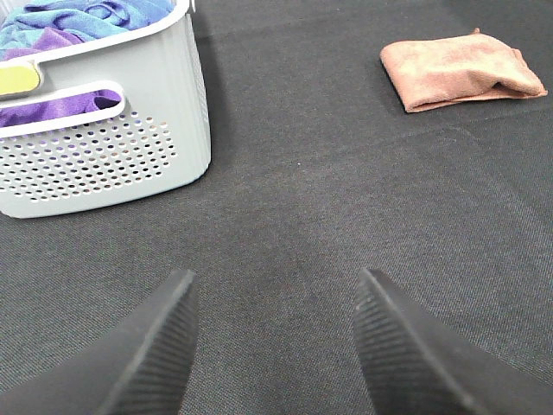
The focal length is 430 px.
Query: Which one's nearer, the spot at (x=519, y=210) or the spot at (x=158, y=99)?
Result: The spot at (x=158, y=99)
Query: The spot at (x=245, y=201) vs the spot at (x=494, y=21), which is nearer the lens?
Result: The spot at (x=245, y=201)
Query: How far back from the lens is the spot at (x=479, y=132)?
Result: 506 millimeters
